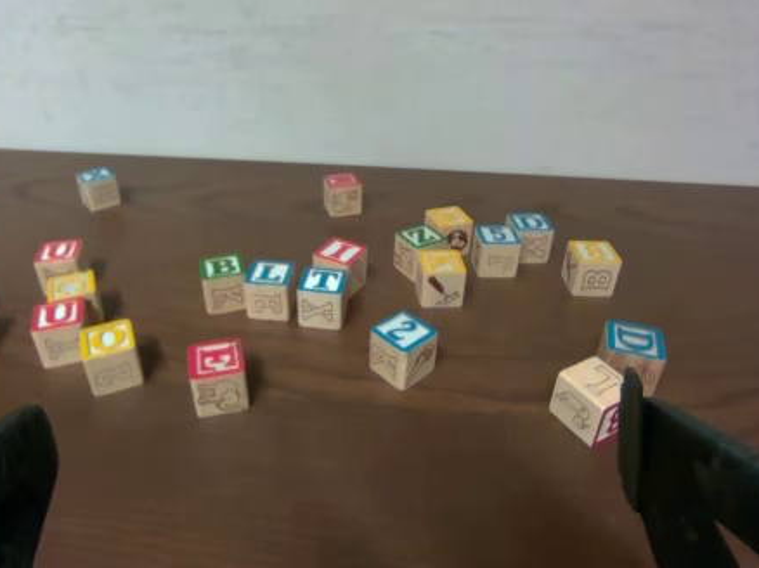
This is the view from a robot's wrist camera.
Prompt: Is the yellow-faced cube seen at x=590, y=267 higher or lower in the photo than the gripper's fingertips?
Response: higher

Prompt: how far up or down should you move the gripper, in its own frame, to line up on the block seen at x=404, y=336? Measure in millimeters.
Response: down: 109

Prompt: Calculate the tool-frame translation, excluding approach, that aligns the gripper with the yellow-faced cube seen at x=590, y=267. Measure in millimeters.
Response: right: 183; down: 105

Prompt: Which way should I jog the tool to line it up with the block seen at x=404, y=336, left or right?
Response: right

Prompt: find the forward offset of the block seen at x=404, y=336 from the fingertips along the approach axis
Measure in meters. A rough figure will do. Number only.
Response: 0.21

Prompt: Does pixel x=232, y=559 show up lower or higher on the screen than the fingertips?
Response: lower

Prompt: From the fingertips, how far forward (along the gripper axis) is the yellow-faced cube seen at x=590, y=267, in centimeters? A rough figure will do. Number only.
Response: 29

